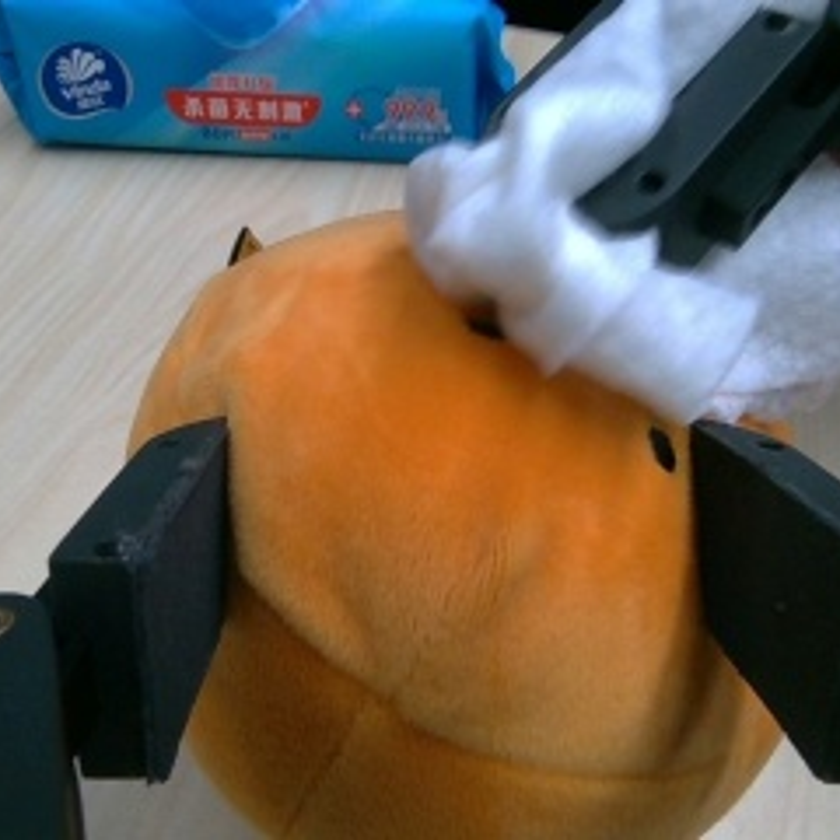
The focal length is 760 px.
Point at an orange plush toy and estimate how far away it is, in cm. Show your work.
Pixel: (477, 684)
Endpoints: (232, 583), (689, 496)
Apparent size = √((689 - 232)² + (583 - 496)²) = 465 px
Real size ≈ 5.3 cm
Depth = focal length · real size / apparent size = 760 · 5.3 / 465 = 8.7 cm
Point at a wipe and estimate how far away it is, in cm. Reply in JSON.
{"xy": [729, 337], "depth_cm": 8.1}
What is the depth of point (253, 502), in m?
0.081
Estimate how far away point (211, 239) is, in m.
0.286
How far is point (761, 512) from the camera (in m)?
0.078
